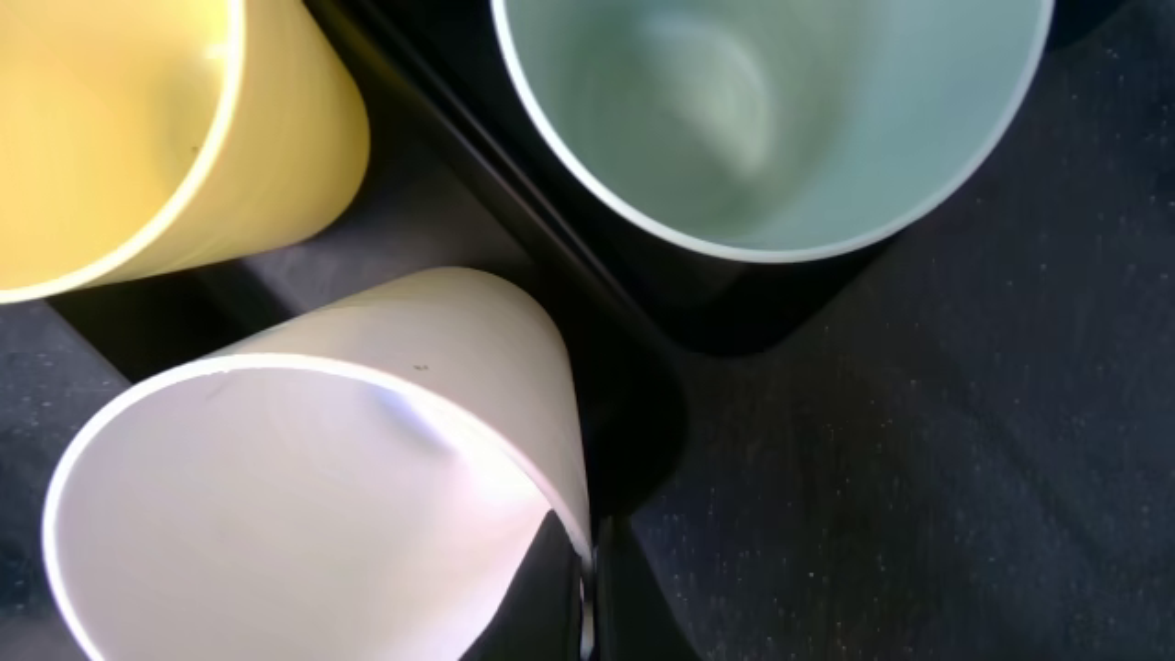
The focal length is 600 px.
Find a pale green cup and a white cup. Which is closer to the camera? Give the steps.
Pale green cup: pixel (768, 125), depth ≈ 16.4 cm
White cup: pixel (307, 489), depth ≈ 11.9 cm
Compare the depths: 11.9 < 16.4
Answer: white cup
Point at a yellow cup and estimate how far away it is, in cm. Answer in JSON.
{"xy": [186, 138], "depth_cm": 15.3}
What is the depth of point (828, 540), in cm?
18.1
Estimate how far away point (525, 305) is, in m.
0.149
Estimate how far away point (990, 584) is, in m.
0.184
